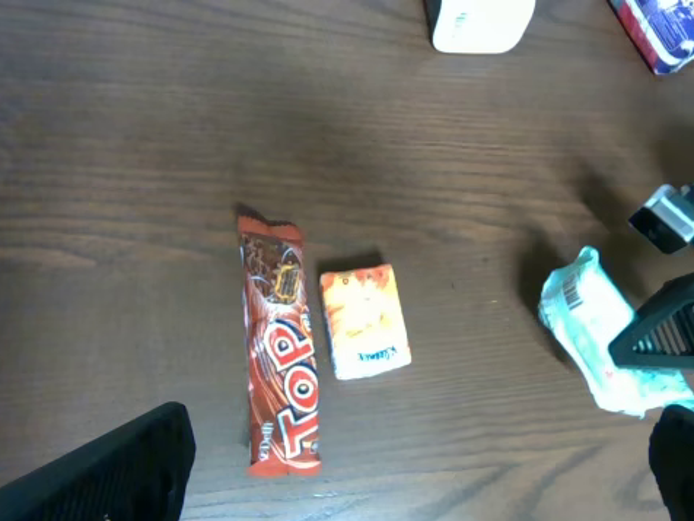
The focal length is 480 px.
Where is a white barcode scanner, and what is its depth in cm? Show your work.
Position in the image: (476, 26)
Endpoints: (430, 26), (527, 26)
Size in pixels = 527 − 430 = 97 px
True size ≈ 9.0 cm
Depth = focal length × true size ÷ size in pixels = 480 × 9.0 ÷ 97 = 44.5 cm
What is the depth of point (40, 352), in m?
0.30
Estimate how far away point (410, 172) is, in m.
0.41
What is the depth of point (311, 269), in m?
0.36
